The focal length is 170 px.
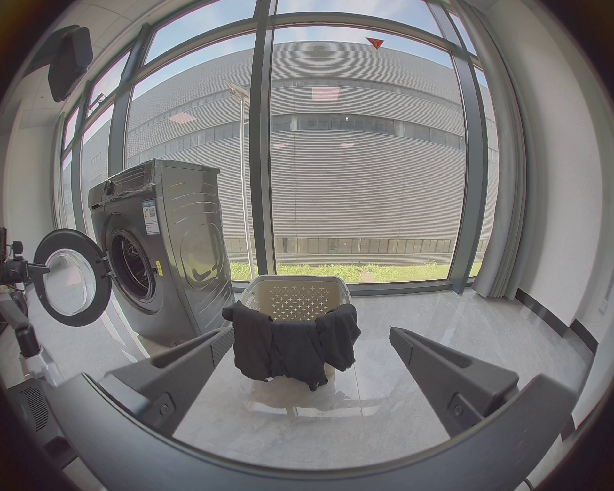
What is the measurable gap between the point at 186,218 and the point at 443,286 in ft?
5.60

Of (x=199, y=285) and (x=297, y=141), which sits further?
(x=297, y=141)

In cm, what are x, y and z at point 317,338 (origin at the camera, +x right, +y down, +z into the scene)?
(2.9, 27.7, 45.6)

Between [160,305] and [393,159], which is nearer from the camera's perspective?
[160,305]

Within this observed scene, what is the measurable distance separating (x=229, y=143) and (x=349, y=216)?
2.999 feet

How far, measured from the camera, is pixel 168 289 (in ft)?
1.59

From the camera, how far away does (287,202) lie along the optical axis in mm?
1035

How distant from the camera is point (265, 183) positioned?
0.94m

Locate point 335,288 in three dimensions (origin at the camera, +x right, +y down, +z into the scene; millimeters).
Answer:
(119, 183, 688)

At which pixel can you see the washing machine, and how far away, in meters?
[192, 249], 0.574 meters

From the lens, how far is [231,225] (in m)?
1.08

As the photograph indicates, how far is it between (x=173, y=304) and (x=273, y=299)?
0.42 metres

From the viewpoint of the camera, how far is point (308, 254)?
1.14 m

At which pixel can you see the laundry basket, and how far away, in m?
[301,295], 0.728 m

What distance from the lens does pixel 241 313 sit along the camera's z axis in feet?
1.54

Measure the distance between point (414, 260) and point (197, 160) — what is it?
172.6cm

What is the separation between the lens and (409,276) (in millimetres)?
1166

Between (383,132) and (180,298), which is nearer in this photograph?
(180,298)

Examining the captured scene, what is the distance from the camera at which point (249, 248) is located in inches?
43.16
